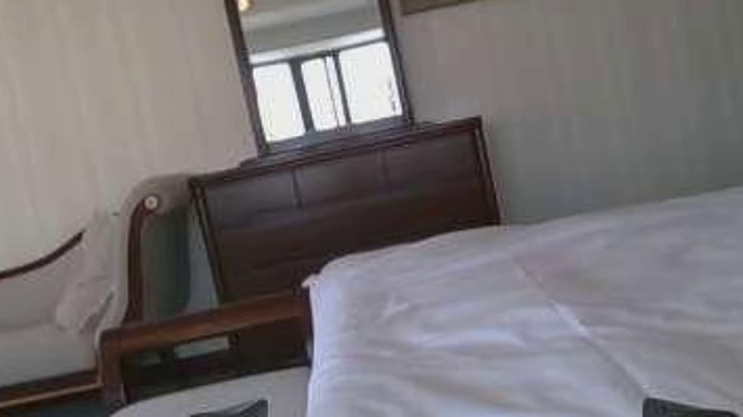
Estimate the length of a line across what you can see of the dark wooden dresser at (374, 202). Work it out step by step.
Physical size ≈ 112.9 cm
Edges: (205, 239), (489, 178)
Apparent size = √((489 − 205)² + (239 − 178)²) = 290 px
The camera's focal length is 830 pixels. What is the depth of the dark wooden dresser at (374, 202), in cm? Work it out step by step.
Distance = focal length × physical size / apparent size = 830 × 112.9 / 290 = 323.1 cm
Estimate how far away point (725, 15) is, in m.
3.74
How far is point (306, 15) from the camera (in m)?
3.58
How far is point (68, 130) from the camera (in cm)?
359.8
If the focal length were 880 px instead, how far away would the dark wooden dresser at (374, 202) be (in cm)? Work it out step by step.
Distance = focal length × physical size / apparent size = 880 × 112.9 / 290 = 342.6 cm
